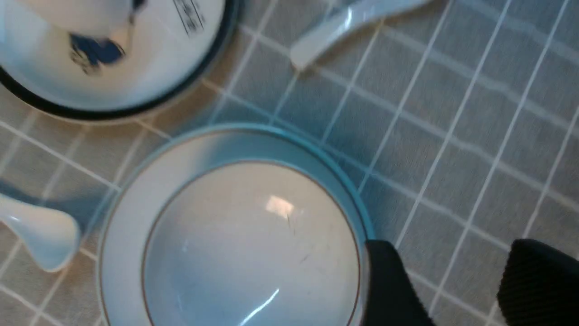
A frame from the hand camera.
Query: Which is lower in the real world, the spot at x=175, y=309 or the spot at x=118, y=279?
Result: It's the spot at x=118, y=279.
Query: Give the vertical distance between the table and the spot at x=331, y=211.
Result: It's 0.043 m up.
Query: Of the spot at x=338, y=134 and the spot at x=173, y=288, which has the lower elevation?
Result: The spot at x=338, y=134 is lower.
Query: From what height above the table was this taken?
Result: The camera is at 0.288 m.
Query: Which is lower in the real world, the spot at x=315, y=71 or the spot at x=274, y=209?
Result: It's the spot at x=315, y=71.
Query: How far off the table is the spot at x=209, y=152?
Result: Its height is 0.017 m.
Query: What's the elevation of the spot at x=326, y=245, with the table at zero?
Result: It's 0.034 m up.
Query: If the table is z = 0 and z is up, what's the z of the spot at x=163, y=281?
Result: It's 0.043 m up.
